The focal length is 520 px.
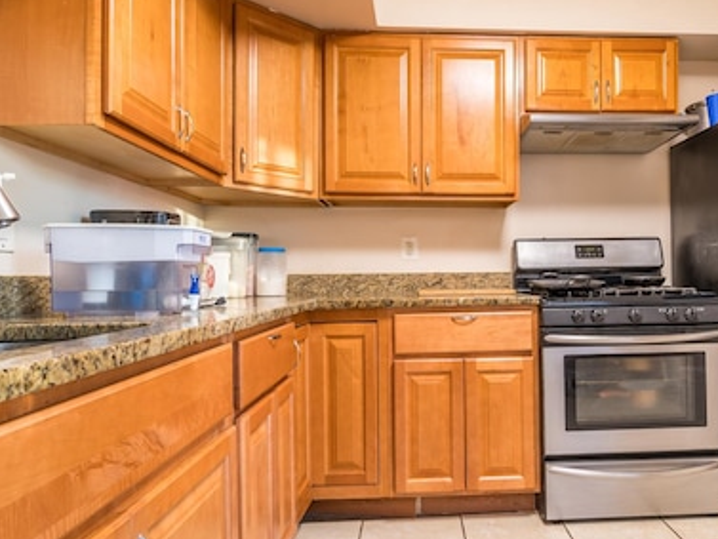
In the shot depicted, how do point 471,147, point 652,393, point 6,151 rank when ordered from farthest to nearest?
point 471,147, point 652,393, point 6,151

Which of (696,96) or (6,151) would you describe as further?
(696,96)

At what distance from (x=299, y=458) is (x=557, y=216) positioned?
5.53 feet

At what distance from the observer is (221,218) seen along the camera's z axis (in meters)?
2.77

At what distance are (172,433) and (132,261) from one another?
2.31ft

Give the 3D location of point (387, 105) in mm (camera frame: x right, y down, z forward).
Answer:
(148, -736, 2371)

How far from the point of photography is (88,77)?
4.58 feet

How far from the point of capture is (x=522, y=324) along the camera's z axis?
6.60ft

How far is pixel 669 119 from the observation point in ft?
6.75

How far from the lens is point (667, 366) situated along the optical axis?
1900 millimetres

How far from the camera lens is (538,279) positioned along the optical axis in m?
2.38

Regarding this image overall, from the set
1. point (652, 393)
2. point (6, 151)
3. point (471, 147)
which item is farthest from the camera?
point (471, 147)

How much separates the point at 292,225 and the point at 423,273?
2.30ft

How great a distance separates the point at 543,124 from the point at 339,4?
97cm

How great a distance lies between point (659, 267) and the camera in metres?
2.37

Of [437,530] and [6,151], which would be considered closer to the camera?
[6,151]

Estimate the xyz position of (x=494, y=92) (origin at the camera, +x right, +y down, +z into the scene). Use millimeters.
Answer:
(628, -808, 2311)

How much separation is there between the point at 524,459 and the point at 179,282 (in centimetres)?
142

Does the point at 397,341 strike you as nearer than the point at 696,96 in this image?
Yes

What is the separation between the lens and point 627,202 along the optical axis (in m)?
2.54

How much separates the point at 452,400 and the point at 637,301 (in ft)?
2.75

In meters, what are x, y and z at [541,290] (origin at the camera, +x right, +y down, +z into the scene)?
(0.81, 0.09, 2.19)

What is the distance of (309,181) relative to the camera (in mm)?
2384
